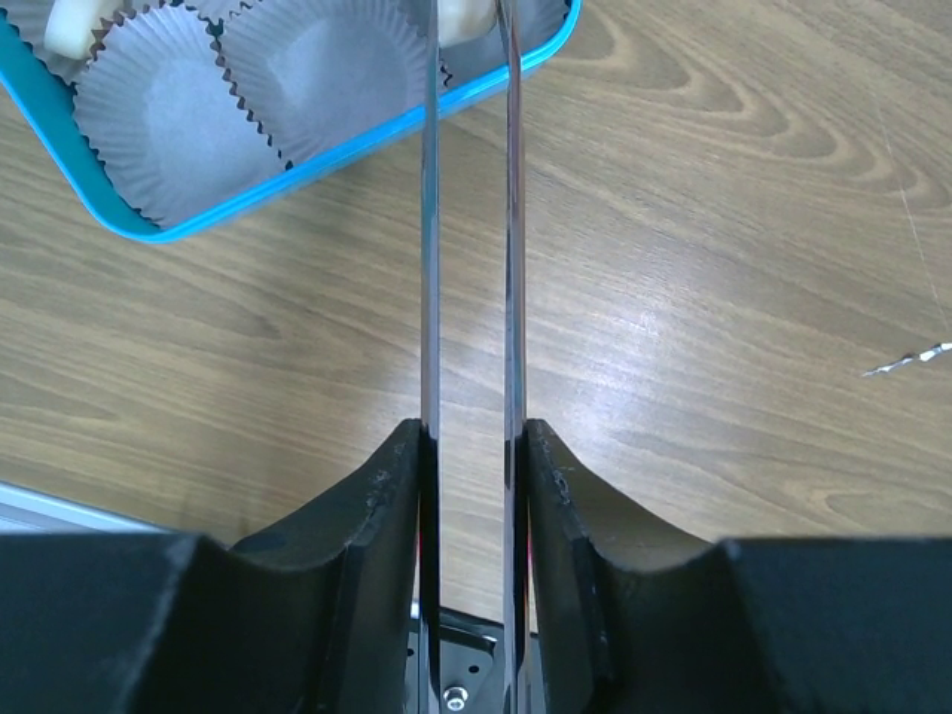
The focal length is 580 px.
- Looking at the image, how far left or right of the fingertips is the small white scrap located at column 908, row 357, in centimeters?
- right by 22.6 cm
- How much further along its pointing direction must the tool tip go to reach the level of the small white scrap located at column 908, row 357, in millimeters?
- approximately 111 mm
